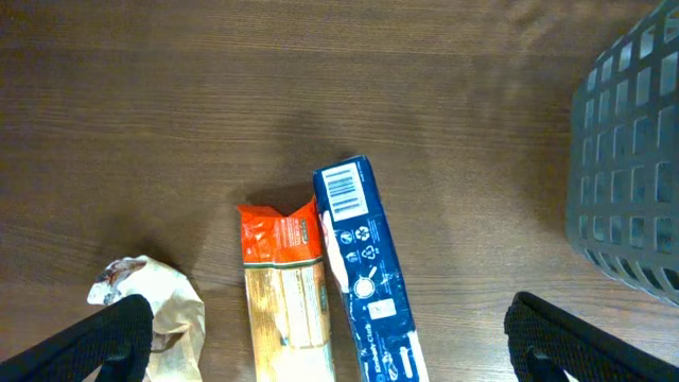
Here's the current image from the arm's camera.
The real-world distance between the spot at pixel x=570, y=358 and the spot at pixel x=222, y=50 is approximately 0.425 metres.
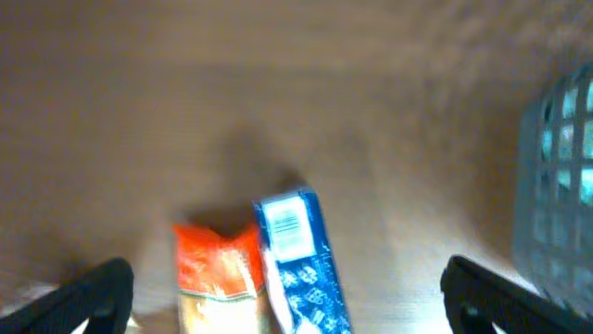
The real-world distance between the spot at pixel x=496, y=52 and the spot at pixel x=472, y=127 is approximately 0.087 metres.
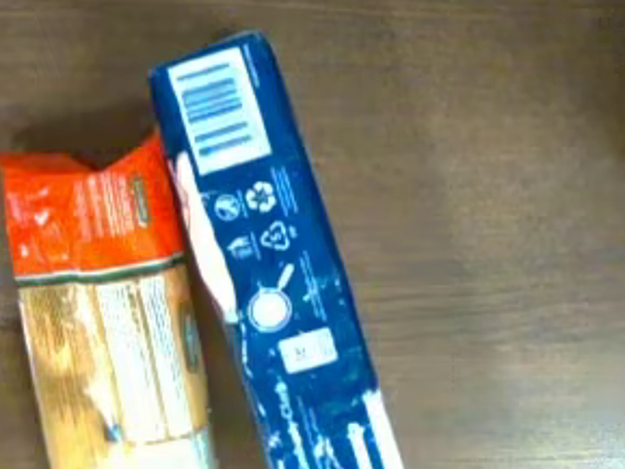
The real-world distance between the spot at pixel x=297, y=344 and the spot at pixel x=487, y=387 is approximately 0.132 metres.
